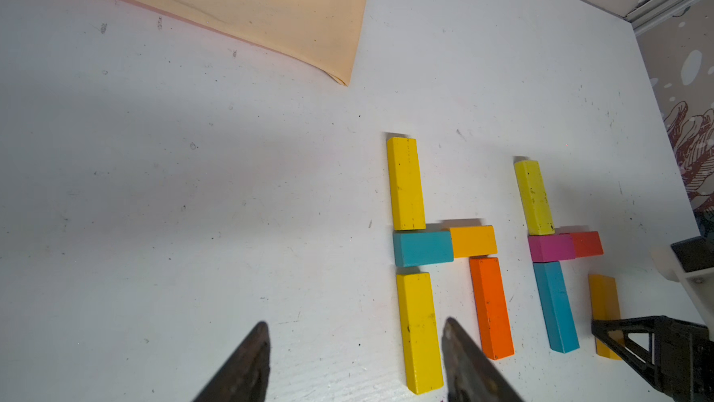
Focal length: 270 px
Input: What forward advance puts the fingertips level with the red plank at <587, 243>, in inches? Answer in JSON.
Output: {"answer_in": 8.5}
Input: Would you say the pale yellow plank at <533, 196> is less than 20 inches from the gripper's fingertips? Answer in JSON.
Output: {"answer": true}
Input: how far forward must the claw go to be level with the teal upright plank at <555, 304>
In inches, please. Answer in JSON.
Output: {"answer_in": 6.0}
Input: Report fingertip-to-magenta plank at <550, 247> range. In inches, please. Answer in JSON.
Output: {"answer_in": 13.2}
